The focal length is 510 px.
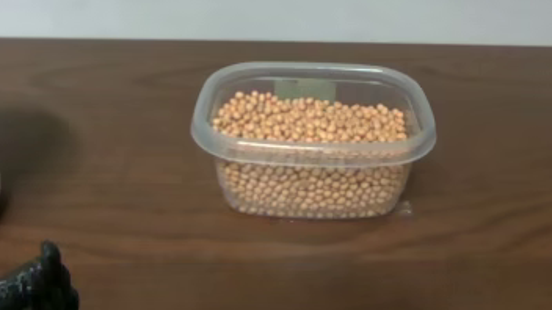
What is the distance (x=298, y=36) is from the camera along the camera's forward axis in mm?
608

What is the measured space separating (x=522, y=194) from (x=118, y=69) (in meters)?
0.41

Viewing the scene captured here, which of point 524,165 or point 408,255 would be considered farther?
point 524,165

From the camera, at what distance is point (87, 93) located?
50.4 centimetres

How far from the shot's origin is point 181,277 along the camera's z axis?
12.44 inches

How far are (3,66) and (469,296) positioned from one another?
1.663 ft

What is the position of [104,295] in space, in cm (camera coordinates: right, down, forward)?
(-9.8, 8.0, 30.8)

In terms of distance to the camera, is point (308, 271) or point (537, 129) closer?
point (308, 271)

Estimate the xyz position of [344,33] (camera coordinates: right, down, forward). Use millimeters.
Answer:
(83, -148, 605)

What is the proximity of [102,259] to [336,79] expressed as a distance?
0.21 meters

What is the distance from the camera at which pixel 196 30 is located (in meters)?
0.60

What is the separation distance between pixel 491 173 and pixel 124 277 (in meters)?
0.28

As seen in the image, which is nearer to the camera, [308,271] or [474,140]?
[308,271]

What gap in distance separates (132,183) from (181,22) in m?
0.27

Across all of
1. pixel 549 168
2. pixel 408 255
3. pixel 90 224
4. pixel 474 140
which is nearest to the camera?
pixel 408 255

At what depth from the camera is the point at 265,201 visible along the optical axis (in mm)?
343

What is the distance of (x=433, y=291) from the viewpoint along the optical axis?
0.30 meters

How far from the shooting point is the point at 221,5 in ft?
1.92

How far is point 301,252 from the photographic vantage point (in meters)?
0.33

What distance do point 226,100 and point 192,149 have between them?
0.07 meters

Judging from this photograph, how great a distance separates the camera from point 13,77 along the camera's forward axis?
1.747ft

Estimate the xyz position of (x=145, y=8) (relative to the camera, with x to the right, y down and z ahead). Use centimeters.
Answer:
(-15.0, -16.9, 58.7)

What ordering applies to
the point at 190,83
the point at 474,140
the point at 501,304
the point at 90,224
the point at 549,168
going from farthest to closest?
the point at 190,83
the point at 474,140
the point at 549,168
the point at 90,224
the point at 501,304
